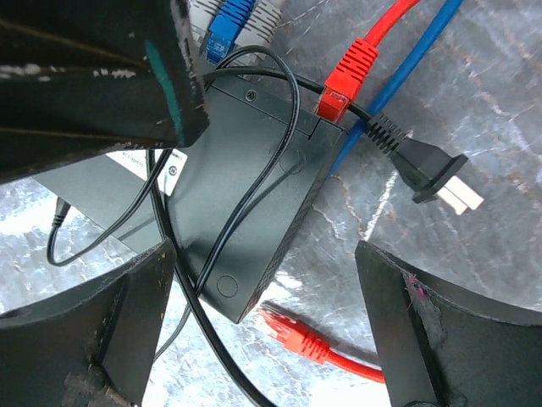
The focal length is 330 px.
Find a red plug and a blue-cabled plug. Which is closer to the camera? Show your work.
Red plug: pixel (298, 338), depth: about 17.1 cm
Blue-cabled plug: pixel (226, 25), depth: about 14.9 cm
Depths: 14.9 < 17.1
Closer to the camera: blue-cabled plug
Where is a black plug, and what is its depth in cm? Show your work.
Location: (426, 169)
Edges: (381, 150), (483, 200)
Size in the image = sqrt((483 - 381)^2 + (200 - 150)^2) = 114 px
Real size: about 4.5 cm
Depth = focal length * real size / size in the image = 330 * 4.5 / 114 = 13.0 cm
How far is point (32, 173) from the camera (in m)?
0.063
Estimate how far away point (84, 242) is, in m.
0.214
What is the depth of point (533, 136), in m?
0.143
